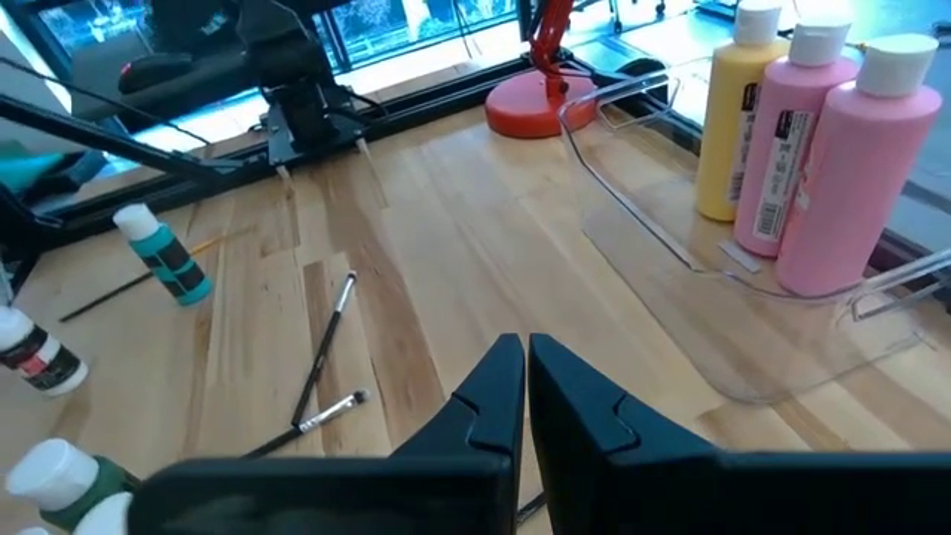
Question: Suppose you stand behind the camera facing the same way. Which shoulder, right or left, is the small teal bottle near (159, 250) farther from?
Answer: right

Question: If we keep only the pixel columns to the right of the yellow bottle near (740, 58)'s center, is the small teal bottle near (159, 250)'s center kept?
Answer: no

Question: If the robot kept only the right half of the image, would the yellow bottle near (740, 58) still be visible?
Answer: yes

